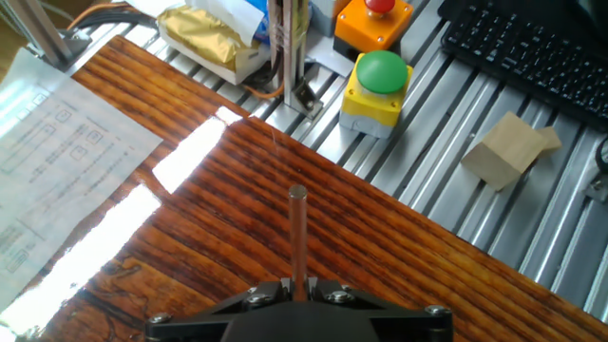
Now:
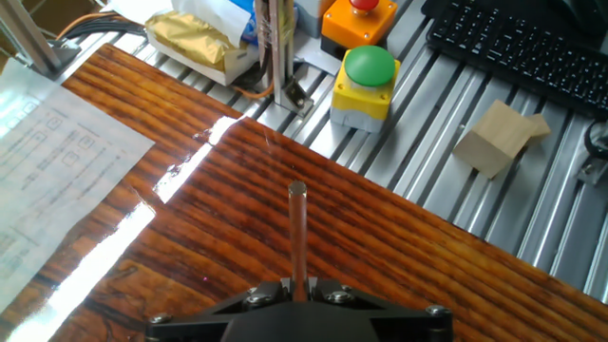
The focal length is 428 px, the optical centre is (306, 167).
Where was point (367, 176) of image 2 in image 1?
[373, 182]
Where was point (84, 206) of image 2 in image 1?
[91, 202]
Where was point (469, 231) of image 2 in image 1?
[473, 244]
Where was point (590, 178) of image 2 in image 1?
[598, 194]
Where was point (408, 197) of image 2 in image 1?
[413, 206]
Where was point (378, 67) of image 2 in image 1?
[390, 74]
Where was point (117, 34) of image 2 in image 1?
[128, 26]
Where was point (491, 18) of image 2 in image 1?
[508, 24]
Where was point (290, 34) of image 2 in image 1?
[302, 37]
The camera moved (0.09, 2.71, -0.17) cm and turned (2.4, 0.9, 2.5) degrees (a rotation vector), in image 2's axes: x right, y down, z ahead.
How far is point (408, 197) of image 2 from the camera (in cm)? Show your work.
Match in image 1: (413, 206)
Lens distortion: small
Corrected for the turn = (413, 206) rotated by (-2.4, -0.9, -2.5) degrees = (408, 219)
Disparity in y = 219 - 197 = 22 px
Pixels from centre = 219 - 167 = 52 px
Depth = (focal length × move down - pixels from centre × move ahead) / disparity = (428 × 2.71 - 52 × (-0.17)) / 22 = (1159.88 - (-8.84)) / 22 = 1168.72 / 22 = 53.1 cm
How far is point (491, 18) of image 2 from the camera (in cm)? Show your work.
Match in image 1: (508, 24)
Lens distortion: small
Corrected for the turn = (508, 24) rotated by (-2.4, -0.9, -2.5) degrees = (491, 36)
Disparity in y = 36 - 18 = 18 px
Pixels from centre = 36 - 167 = -131 px
Depth = (focal length × move down - pixels from centre × move ahead) / disparity = (428 × 2.71 - (-131) × (-0.17)) / 18 = (1159.88 - 22.27) / 18 = 1137.61 / 18 = 63.2 cm
